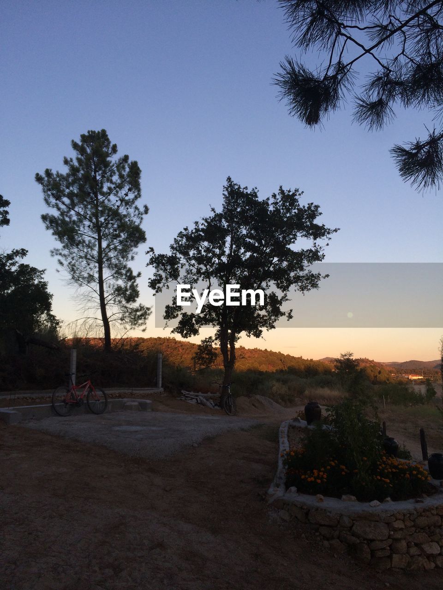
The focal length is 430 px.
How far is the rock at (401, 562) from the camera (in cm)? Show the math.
Endpoints: (390, 560), (409, 560)
Physical size ≈ 21.9 cm
Apparent size = 409 - 390 = 19 px
Depth = focal length · physical size / apparent size = 430 · 21.9 / 19 = 495.6 cm
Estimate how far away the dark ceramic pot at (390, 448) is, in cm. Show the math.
Endpoints: (390, 437), (390, 456)
Physical size ≈ 33.4 cm
Apparent size = 456 - 437 = 19 px
Depth = focal length · physical size / apparent size = 430 · 33.4 / 19 = 755.9 cm
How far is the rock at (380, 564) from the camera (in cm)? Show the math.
Endpoints: (370, 563), (390, 562)
Physical size ≈ 23.5 cm
Apparent size = √((390 - 370)² + (563 - 562)²) = 20 px
Depth = focal length · physical size / apparent size = 430 · 23.5 / 20 = 505.2 cm
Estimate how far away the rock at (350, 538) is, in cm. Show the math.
Endpoints: (337, 535), (362, 542)
Physical size ≈ 30.4 cm
Apparent size = √((362 - 337)² + (542 - 535)²) = 26 px
Depth = focal length · physical size / apparent size = 430 · 30.4 / 26 = 502.8 cm
